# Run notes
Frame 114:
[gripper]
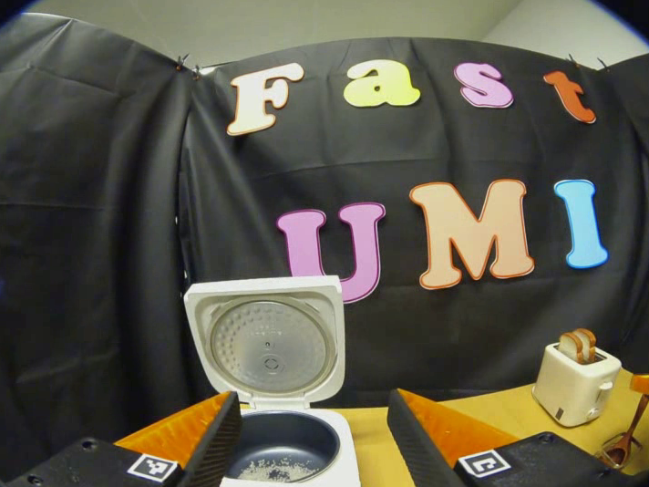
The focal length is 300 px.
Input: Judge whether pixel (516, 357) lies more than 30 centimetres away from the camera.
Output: Yep.
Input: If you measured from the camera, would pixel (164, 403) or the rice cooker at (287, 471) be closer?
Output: The rice cooker at (287, 471) is closer.
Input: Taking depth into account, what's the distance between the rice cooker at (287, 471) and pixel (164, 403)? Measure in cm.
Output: Approximately 48.3 centimetres.
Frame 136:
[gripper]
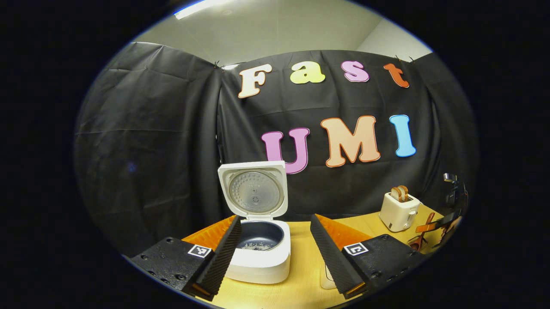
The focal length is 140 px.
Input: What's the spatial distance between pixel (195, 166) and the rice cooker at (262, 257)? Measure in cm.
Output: About 65.2 centimetres.
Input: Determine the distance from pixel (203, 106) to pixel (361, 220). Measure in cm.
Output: Around 120.0 centimetres.
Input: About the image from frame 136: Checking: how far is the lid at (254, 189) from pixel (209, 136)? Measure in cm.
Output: Close to 55.9 centimetres.
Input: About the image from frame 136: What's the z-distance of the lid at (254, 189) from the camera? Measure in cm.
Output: Around 44.5 centimetres.
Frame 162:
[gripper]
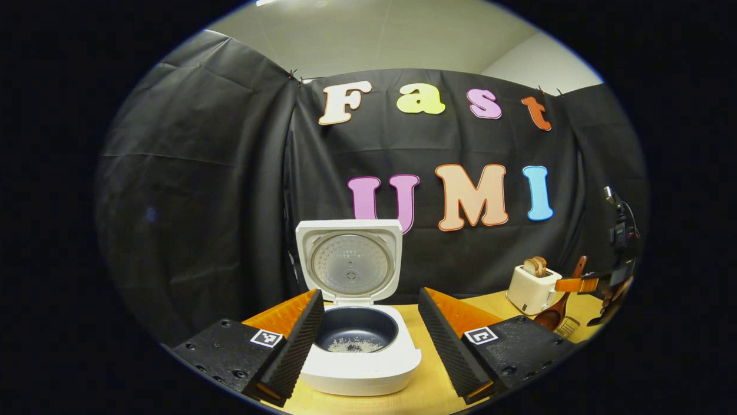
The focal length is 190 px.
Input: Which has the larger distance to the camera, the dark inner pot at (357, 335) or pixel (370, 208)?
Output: That would be pixel (370, 208).
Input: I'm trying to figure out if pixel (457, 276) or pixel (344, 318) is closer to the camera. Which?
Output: Pixel (344, 318), it seems.
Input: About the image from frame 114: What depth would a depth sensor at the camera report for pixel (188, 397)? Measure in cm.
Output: Roughly 67.3 centimetres.
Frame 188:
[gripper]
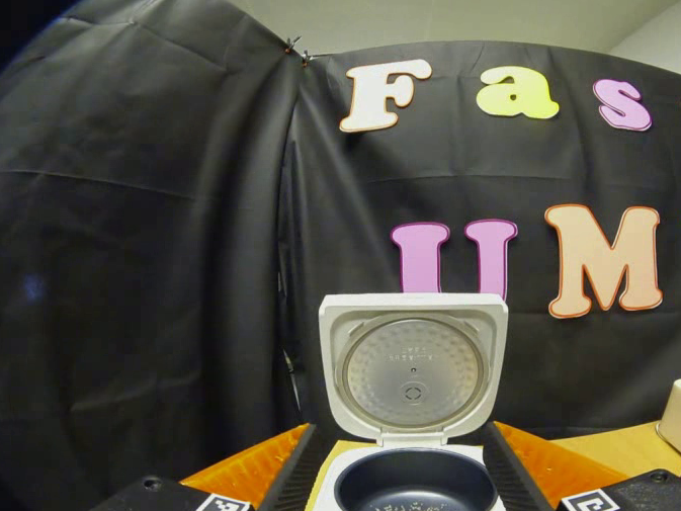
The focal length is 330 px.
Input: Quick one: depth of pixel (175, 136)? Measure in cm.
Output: 52.7 centimetres or so.
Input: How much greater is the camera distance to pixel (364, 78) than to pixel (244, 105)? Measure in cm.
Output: Pixel (364, 78) is 16.0 centimetres farther back.
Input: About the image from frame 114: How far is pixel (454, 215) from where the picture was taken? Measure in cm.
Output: Approximately 67.3 centimetres.
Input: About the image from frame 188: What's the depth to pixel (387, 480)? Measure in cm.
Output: Close to 34.6 centimetres.
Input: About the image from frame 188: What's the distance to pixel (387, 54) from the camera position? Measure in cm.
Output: It's 86.3 centimetres away.
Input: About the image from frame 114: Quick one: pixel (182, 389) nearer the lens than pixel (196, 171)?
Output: Yep.
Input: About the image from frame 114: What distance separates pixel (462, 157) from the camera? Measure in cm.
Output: Looks like 67.4 centimetres.
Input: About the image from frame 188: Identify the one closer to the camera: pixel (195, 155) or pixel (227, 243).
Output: Pixel (195, 155).
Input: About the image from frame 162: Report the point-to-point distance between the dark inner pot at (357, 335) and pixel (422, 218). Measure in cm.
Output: The distance is about 53.3 centimetres.
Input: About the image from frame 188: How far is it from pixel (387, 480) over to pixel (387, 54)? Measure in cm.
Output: 122.5 centimetres or so.
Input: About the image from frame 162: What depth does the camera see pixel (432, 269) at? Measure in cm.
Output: Pixel (432, 269) sits about 72.6 centimetres away.
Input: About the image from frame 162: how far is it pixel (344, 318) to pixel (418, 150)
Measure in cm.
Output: Looks like 72.0 centimetres.
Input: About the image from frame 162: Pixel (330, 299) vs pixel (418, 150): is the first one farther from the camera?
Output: Nope.
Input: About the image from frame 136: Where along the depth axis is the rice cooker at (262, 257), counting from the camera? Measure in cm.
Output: About 23.9 centimetres.
